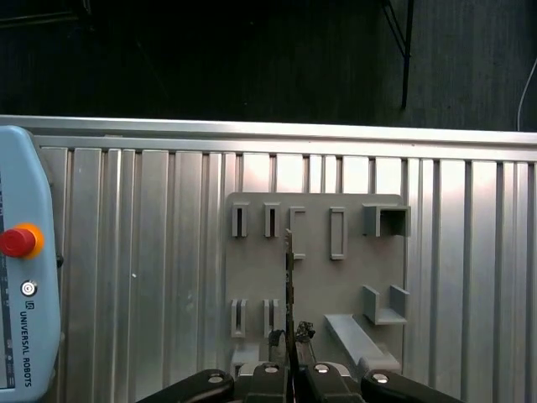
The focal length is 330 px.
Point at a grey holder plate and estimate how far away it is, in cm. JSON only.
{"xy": [336, 289], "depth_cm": 38.6}
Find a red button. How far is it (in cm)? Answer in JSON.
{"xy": [17, 240], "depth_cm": 32.4}
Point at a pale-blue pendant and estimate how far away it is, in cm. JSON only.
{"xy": [29, 353], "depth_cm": 34.4}
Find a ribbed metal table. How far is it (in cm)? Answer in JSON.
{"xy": [151, 251], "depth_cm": 38.5}
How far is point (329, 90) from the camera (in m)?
1.230
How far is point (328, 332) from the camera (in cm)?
38.7
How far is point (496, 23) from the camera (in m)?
1.287
